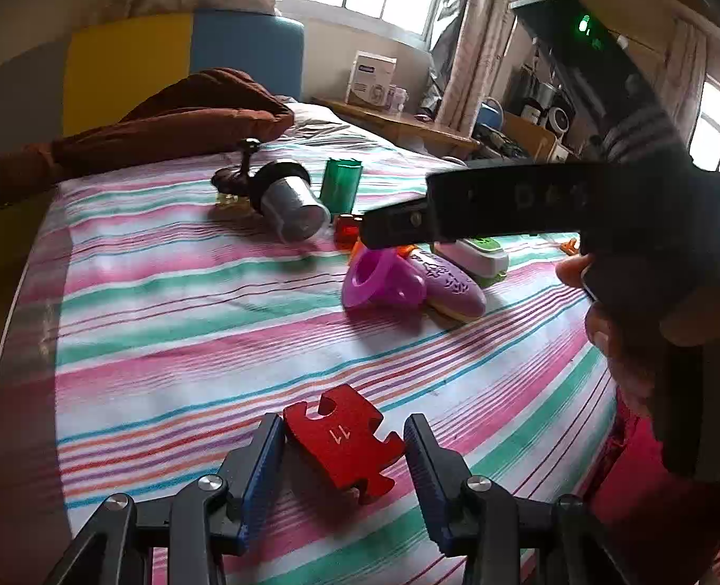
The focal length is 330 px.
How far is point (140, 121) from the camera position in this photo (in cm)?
32.7

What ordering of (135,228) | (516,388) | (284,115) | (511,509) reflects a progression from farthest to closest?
(284,115)
(135,228)
(516,388)
(511,509)

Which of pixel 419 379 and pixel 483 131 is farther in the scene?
pixel 483 131

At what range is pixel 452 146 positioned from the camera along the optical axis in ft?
4.046

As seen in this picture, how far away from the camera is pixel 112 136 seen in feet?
1.006

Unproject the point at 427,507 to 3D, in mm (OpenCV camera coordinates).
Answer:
(20, 59, 75)

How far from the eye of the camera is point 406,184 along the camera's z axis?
0.462m

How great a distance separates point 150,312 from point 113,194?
0.700 feet

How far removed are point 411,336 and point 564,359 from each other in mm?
133

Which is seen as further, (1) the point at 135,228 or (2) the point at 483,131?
(2) the point at 483,131

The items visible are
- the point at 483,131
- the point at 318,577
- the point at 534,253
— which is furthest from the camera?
the point at 483,131

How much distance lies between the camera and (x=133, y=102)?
0.613 meters

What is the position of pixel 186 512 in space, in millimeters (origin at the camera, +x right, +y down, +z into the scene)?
(-39, 48, 53)

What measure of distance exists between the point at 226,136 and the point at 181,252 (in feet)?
0.895

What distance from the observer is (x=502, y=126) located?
1.904m

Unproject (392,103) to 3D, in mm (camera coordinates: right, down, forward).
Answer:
(163, -899, 1344)

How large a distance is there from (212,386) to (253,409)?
23mm

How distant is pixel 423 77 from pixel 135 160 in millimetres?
1581

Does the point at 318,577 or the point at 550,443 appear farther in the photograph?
the point at 550,443

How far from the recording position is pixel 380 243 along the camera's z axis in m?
0.137

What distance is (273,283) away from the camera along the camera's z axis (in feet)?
0.674

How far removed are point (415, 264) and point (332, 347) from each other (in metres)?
0.092

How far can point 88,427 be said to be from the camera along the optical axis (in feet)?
0.308
